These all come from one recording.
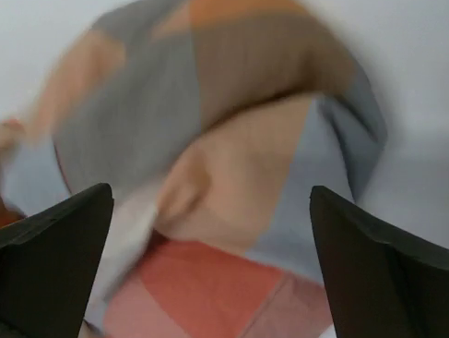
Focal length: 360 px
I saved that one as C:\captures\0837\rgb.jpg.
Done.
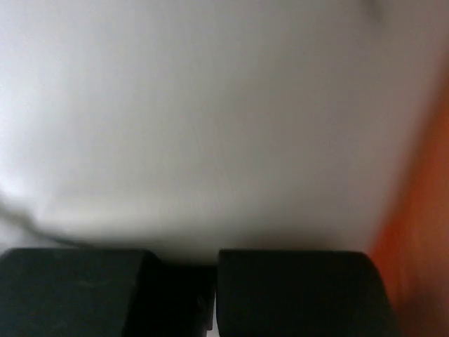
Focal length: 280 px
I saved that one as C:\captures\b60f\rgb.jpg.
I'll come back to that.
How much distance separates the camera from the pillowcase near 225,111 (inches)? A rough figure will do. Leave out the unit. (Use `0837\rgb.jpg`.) 9
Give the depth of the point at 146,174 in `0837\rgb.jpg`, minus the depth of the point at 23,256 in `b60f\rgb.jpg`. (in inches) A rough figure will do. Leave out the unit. 9
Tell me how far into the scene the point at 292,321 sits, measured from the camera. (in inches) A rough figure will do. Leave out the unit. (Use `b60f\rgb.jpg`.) 1
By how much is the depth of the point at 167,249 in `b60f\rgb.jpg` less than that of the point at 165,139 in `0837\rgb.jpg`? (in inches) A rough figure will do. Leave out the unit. 8
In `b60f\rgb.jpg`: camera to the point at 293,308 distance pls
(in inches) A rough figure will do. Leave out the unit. 1
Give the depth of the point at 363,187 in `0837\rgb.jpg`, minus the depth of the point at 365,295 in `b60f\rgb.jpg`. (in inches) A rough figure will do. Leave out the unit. 9
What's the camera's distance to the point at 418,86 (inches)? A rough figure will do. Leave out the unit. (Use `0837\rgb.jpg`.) 9
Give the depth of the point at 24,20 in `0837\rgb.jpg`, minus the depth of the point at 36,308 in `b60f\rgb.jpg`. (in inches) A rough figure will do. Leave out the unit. 14
